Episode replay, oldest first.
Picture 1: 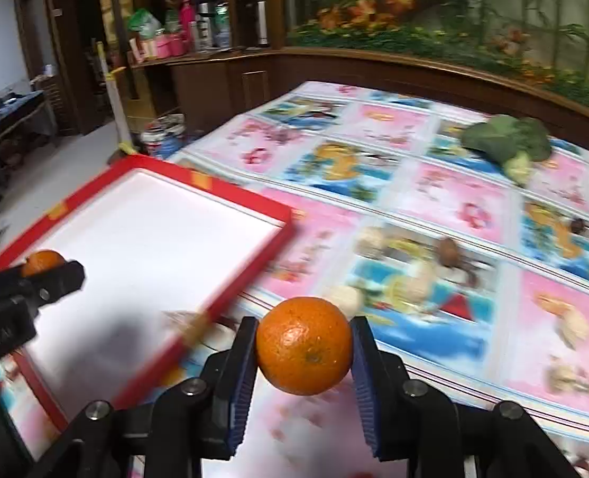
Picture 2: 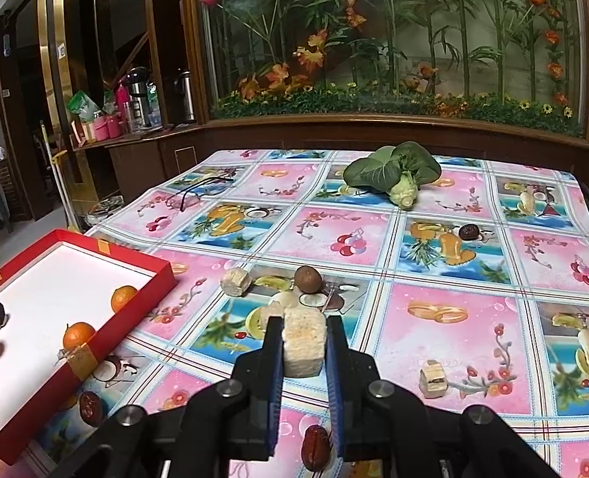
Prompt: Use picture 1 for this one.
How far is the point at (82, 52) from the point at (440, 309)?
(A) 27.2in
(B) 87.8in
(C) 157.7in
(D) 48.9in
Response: C

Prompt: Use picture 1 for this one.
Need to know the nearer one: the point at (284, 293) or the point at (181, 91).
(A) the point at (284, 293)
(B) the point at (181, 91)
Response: A

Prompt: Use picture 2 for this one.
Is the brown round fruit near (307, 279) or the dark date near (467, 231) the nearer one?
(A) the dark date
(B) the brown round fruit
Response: B

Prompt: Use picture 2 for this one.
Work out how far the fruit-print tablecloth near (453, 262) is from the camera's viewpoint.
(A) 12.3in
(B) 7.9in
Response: A

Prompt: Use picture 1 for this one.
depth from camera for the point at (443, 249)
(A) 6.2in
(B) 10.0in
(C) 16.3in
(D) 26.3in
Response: B

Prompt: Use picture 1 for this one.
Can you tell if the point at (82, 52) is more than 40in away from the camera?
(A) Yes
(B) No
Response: A

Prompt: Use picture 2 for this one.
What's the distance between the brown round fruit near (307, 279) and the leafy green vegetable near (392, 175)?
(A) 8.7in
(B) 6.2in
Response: A

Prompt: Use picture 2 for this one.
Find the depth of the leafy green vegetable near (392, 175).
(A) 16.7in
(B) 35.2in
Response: A

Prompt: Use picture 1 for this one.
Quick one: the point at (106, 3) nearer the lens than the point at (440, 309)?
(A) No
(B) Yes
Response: A

